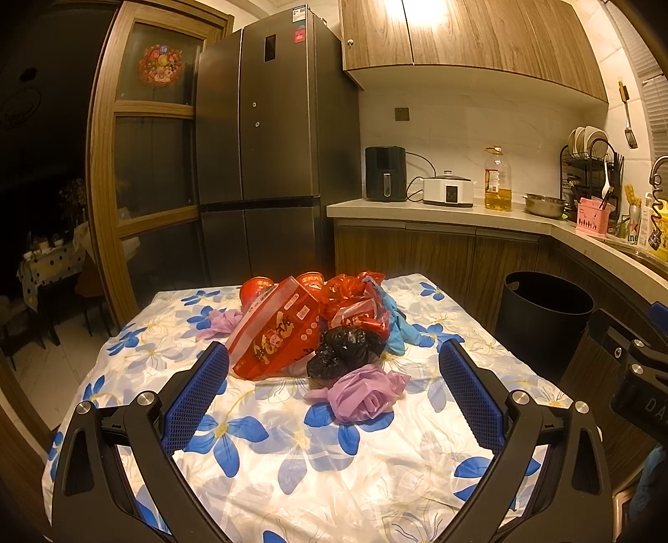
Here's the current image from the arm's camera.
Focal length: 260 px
Is the purple bag near (363,394) in excess of 11 cm from the lens? Write 1 for yes and 0 for no.
1
which is deeper the fridge near (271,138) or the flowered tablecloth near (293,460)
the fridge
Is the black plastic bag near (343,349) less than 16 cm from the camera? Write 1 for yes and 0 for no.
0
Give me the depth of the red snack bag near (280,335). Use centimetres.
31.3 cm
depth from camera for point (365,110)
Use centimetres.
136.9 cm
How far away from the viewer does point (133,371) sit, in centimetres?
28.8 cm
